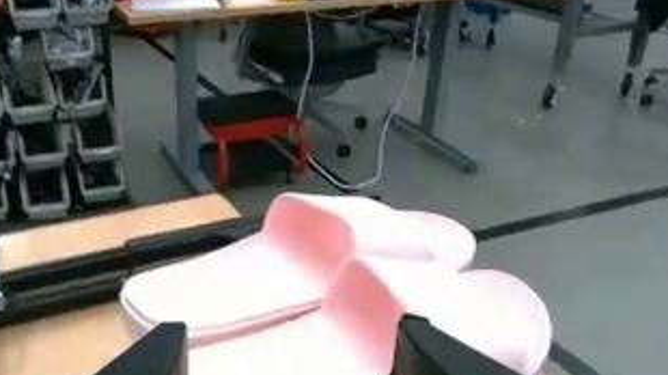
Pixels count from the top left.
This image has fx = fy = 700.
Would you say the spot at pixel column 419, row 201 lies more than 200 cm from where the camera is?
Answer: Yes
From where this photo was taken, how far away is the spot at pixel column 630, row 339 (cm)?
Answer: Measured from the camera, the spot at pixel column 630, row 339 is 213.9 cm away.
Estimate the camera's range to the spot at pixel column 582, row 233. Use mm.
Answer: Relative to the camera, the spot at pixel column 582, row 233 sits at a depth of 2679 mm.
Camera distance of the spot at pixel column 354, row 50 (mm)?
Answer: From the viewpoint of this photo, the spot at pixel column 354, row 50 is 2994 mm away.
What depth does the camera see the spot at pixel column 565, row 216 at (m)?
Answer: The z-distance from the camera to the spot at pixel column 565, row 216 is 2.789 m.
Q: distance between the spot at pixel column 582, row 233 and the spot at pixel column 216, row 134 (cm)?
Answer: The real-world distance between the spot at pixel column 582, row 233 and the spot at pixel column 216, row 134 is approximately 138.5 cm.
